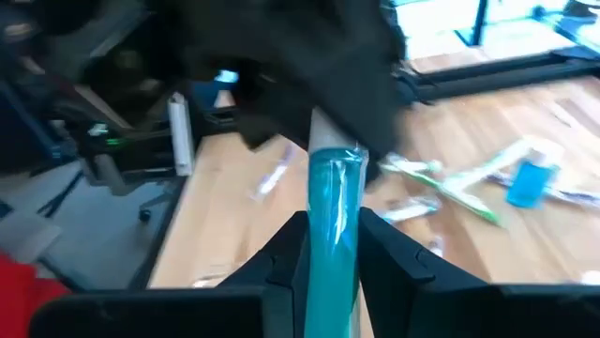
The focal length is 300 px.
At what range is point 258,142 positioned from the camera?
210 mm

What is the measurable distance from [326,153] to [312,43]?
0.034m

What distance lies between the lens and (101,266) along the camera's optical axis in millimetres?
1453

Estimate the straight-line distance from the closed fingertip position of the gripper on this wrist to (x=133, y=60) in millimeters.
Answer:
106

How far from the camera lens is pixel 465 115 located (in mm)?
509

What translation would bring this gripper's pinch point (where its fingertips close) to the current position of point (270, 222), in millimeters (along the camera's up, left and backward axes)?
(-56, 60, -310)

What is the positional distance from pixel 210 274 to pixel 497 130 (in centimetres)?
46.9

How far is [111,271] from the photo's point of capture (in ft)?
4.660

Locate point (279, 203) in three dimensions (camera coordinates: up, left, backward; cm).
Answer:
(-5.0, 3.8, -44.3)

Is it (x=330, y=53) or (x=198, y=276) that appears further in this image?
(x=198, y=276)

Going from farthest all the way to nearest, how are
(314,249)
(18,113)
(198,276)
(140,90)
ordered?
1. (18,113)
2. (198,276)
3. (140,90)
4. (314,249)

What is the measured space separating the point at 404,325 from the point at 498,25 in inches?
126.35

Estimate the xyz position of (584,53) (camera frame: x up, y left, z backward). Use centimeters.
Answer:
(20.7, -50.3, -54.1)

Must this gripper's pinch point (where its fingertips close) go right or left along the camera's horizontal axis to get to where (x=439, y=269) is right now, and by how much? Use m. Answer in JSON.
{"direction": "right", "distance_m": 0.017}

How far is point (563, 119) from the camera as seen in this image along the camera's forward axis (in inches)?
18.08

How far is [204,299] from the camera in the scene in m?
0.034

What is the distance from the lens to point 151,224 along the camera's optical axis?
1585mm

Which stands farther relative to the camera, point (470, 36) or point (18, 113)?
point (470, 36)

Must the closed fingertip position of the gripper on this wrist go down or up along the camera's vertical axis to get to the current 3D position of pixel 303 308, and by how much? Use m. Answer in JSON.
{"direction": "down", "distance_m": 0.017}

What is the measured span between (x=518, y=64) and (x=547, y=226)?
366 mm

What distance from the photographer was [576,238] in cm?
32.6

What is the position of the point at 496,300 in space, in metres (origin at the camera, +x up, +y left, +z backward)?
(-0.016, -0.023, -0.037)

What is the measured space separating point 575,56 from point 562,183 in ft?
1.046

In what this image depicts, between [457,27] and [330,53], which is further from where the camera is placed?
[457,27]

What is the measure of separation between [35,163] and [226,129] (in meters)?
2.453

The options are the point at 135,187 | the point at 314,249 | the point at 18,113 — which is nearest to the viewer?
the point at 314,249

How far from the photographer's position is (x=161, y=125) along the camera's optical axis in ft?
2.061
